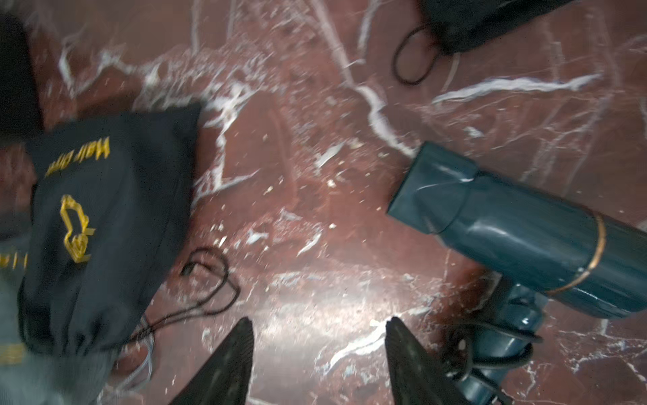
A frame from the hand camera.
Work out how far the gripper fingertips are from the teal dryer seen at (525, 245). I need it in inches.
5.9 inches
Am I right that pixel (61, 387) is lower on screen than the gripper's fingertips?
yes
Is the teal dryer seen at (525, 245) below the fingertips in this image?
no
